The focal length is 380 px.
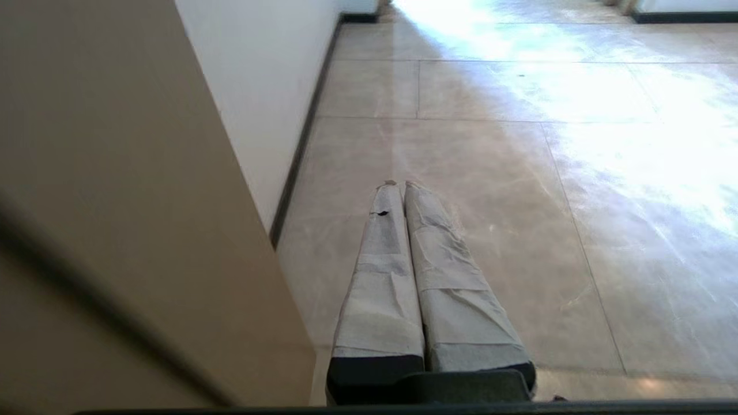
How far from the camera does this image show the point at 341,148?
1.21 m

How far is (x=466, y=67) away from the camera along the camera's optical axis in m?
1.53

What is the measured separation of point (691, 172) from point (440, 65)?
3.033 feet

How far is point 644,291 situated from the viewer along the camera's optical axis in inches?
33.32

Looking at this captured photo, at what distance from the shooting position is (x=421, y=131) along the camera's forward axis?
125.8 centimetres

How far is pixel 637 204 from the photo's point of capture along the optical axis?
101.8 centimetres

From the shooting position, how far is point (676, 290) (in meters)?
0.85

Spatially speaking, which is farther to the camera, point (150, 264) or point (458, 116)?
point (458, 116)

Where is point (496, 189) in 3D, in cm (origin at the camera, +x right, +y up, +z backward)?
(36.3, 6.9, -107.2)

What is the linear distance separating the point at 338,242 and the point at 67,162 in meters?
0.80

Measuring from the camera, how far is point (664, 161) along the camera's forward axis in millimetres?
1125

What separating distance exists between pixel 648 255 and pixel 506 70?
91.1 cm

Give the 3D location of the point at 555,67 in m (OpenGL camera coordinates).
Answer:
(0.750, 0.592, -1.506)

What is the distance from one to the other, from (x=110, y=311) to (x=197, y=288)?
79mm

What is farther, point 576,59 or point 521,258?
point 576,59

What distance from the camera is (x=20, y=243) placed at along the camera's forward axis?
0.16 meters

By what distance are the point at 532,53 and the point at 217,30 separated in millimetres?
1388

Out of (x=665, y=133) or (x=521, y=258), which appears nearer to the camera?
(x=521, y=258)

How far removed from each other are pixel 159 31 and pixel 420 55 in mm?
1518

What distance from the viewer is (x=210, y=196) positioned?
312mm

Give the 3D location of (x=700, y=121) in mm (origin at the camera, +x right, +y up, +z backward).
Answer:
(1106, 310, -1246)

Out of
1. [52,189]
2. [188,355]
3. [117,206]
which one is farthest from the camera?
[188,355]

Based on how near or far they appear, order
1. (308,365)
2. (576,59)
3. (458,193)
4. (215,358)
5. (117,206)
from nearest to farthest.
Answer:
(117,206), (215,358), (308,365), (458,193), (576,59)
